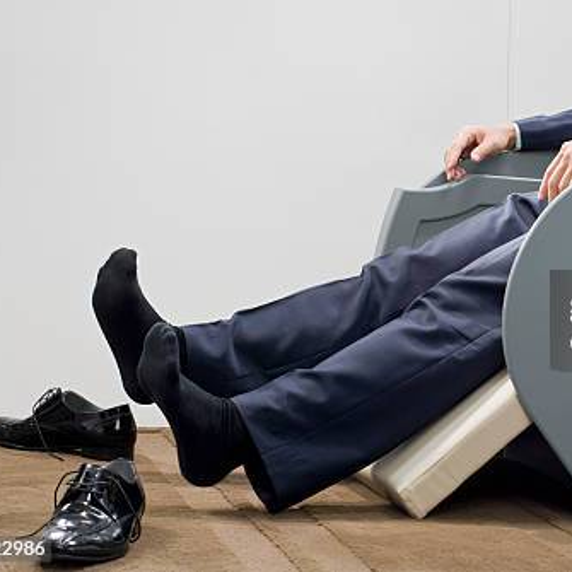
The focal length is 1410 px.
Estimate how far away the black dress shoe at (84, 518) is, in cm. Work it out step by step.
Edge pixels: (35, 533), (141, 532)
Physical size across the view ≈ 12.5 cm
Size in pixels = √((141 - 35)² + (533 - 532)²) = 106 px
Depth = focal length × physical size / size in pixels = 1410 × 12.5 / 106 = 166.3 cm
